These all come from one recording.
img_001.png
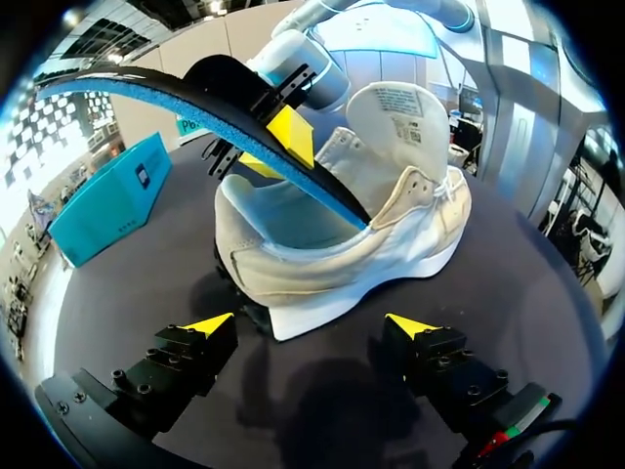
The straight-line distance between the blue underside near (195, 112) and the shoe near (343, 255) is 3.9 inches.
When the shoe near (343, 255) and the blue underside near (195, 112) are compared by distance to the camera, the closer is the blue underside.
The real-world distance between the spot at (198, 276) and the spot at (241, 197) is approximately 6.1 inches.
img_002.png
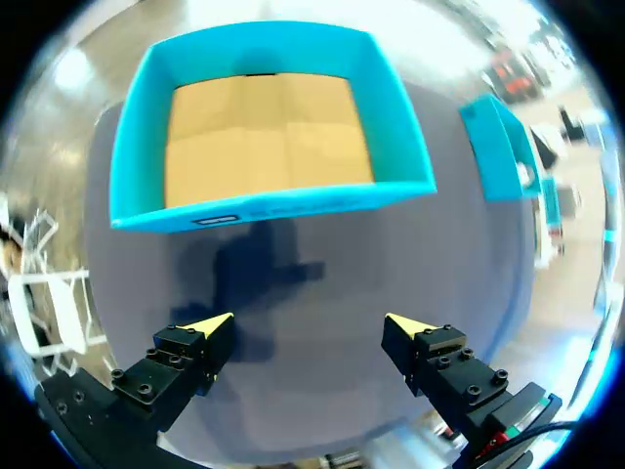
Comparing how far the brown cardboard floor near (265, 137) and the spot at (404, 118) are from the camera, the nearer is the spot at (404, 118).
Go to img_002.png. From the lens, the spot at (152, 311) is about 10.4 inches away.
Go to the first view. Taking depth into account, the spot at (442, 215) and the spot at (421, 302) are 3.2 inches apart.
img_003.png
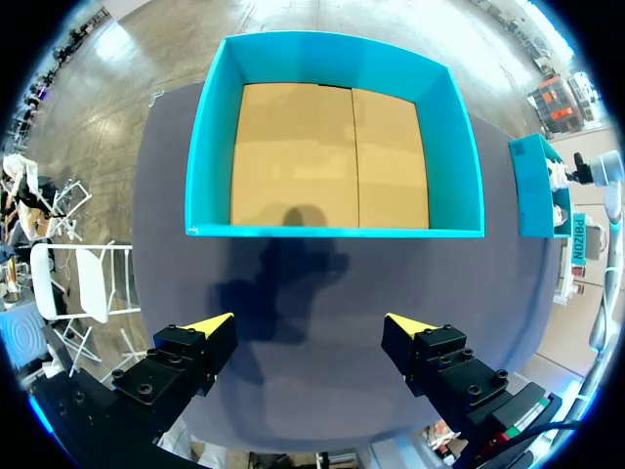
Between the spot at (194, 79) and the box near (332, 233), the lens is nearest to the box near (332, 233).
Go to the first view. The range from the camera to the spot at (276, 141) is 3.8 inches.
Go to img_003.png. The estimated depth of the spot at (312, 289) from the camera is 13.3 inches.
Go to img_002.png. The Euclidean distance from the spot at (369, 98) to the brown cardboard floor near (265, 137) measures 7.7 inches.
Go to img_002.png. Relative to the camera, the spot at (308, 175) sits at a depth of 12.7 inches.
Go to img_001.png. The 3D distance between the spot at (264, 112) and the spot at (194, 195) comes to 11.6 inches.
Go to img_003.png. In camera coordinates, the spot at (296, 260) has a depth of 13.2 inches.
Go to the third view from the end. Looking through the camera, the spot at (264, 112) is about 5.5 inches away.
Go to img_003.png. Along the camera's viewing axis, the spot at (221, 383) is 13.2 inches out.
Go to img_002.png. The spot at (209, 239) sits 11.4 inches from the camera.
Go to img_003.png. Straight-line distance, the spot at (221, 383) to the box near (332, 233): 15.9 inches.
